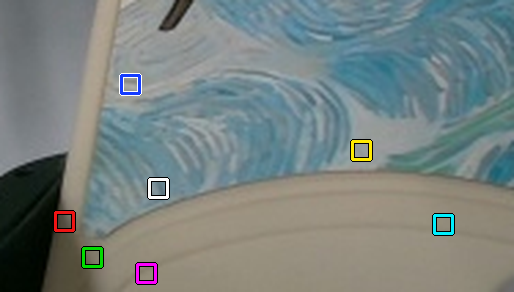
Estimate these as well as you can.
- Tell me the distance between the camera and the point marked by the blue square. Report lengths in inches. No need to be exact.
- 3 inches
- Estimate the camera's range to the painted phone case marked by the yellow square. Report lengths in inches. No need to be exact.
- 3 inches
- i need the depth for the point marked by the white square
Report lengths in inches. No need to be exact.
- 3 inches
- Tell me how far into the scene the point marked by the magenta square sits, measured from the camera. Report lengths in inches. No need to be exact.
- 3 inches
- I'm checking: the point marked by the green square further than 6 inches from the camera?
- no
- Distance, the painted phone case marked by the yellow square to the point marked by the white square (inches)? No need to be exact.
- 1 inch
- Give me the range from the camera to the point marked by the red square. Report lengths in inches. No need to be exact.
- 3 inches
